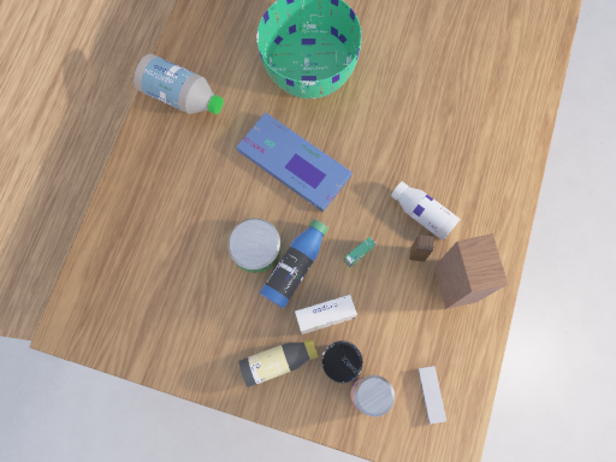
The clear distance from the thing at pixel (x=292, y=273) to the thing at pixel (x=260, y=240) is 0.7cm.
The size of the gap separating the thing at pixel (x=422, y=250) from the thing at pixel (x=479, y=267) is 1.7cm.
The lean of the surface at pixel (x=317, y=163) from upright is 90°.
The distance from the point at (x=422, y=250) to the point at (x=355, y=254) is 10.6cm.
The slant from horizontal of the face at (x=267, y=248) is 0°.
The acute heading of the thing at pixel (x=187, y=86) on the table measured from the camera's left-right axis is 27°.
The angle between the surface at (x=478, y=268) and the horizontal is 0°.
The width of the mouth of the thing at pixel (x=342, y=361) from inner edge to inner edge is 5.8cm.
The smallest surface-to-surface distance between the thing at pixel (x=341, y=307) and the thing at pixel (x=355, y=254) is 5.1cm.
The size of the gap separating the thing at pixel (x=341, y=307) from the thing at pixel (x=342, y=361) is 3.0cm.
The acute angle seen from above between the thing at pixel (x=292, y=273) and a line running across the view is 58°.
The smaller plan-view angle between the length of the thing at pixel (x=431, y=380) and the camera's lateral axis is 81°.
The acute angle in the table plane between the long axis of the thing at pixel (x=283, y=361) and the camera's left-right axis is 20°.
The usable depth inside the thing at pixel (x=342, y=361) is 5.2cm.
